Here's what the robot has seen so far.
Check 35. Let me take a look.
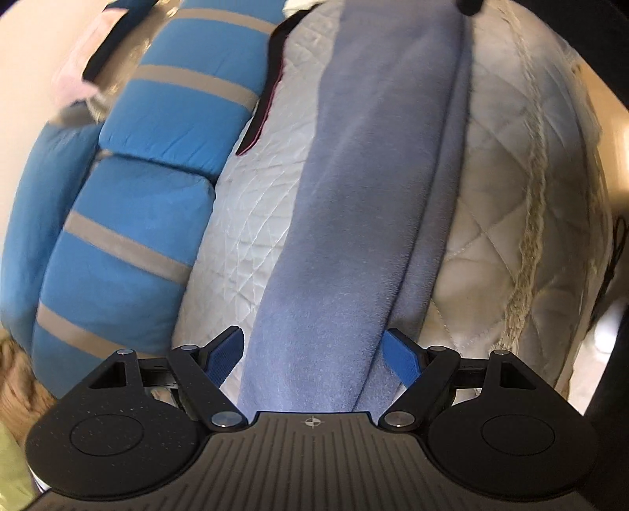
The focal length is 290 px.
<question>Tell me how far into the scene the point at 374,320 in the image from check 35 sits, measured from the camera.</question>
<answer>That's 15.3cm.</answer>
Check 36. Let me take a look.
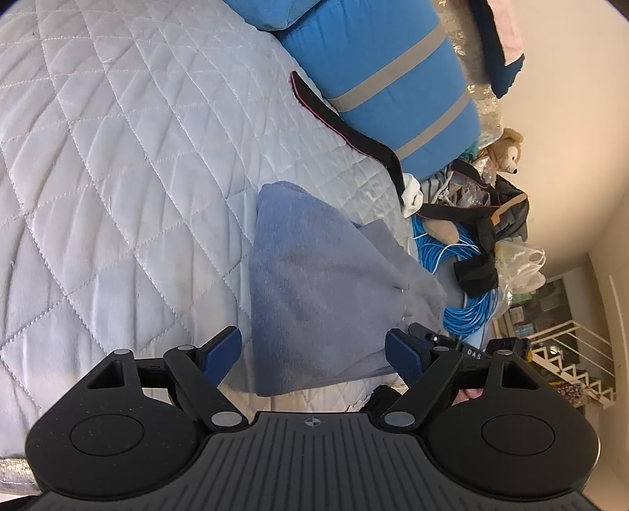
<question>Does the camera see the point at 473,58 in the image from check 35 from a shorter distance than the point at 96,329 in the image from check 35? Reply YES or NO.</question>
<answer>YES</answer>
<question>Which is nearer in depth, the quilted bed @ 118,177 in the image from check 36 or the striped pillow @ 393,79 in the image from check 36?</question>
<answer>the quilted bed</answer>
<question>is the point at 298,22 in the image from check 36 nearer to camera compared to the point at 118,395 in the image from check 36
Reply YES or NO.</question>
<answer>NO</answer>
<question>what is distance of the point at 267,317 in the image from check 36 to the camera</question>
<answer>That's 19.9cm.</answer>
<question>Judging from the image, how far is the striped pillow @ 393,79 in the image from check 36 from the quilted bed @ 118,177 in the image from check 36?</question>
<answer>Looks like 56.1cm.</answer>
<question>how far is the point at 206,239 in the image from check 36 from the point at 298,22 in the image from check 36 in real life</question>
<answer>It's about 45.6cm.</answer>
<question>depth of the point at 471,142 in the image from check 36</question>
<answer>71.8cm, roughly.</answer>
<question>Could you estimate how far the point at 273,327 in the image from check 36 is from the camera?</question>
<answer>Looks like 19.9cm.</answer>
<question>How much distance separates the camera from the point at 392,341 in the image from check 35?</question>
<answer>13.3cm, roughly.</answer>
